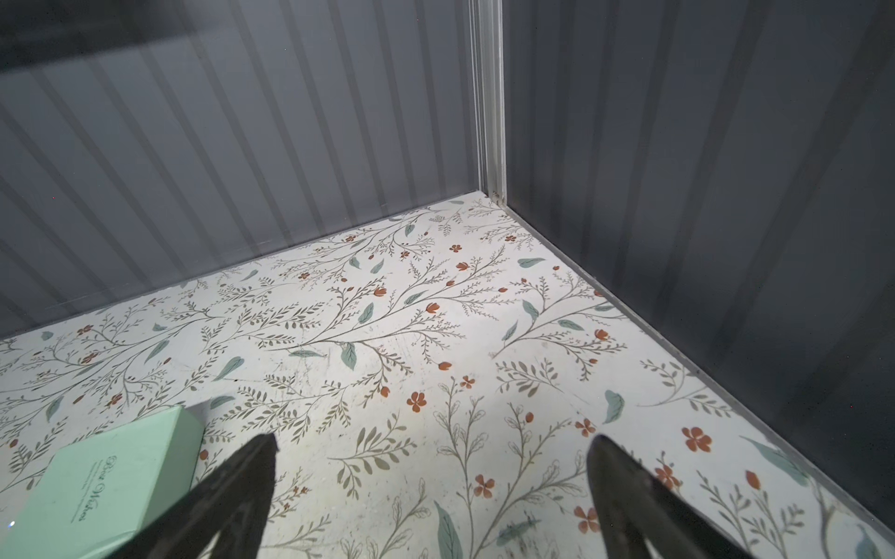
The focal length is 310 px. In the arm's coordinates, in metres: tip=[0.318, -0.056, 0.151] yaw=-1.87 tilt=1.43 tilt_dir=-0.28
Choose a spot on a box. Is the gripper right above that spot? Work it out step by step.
Box: pixel (116, 478)
Going straight down, the gripper lands: below the image
Gap right in the image ≈ -0.235 m
Gap up in the image ≈ 0.050 m
Image right, in the arm's axes = (cos(yaw), sin(yaw)) = (cos(-1.87), sin(-1.87)) = (-0.295, -0.956)
Image up, in the arm's axes = (-sin(yaw), cos(yaw)) = (0.956, -0.295)
Move = gap right * image right + gap up * image up = -0.235 * (-0.295, -0.956) + 0.050 * (0.956, -0.295) = (0.117, 0.210) m
Goal = tip + move = (0.318, -0.056) + (0.117, 0.210) = (0.435, 0.154) m
Distance to move = sqrt(0.117^2 + 0.210^2) = 0.240 m
Lined up (within 0.02 m)? 0.240 >= 0.02, so no
